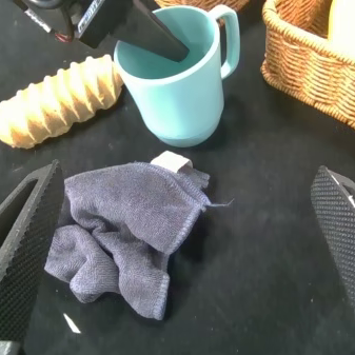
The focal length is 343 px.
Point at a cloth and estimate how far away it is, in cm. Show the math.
Pixel: (122, 237)
Edges: (84, 301), (167, 154)
Span in pixels = √((167 - 84)² + (301 - 154)²) = 169 px
Actual span ≈ 13.2 cm
Distance from the camera = focal length · actual span / span in pixels = 343 · 13.2 / 169 = 26.8 cm
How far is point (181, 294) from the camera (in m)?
0.258
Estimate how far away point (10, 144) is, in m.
0.373
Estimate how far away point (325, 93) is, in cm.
27.8
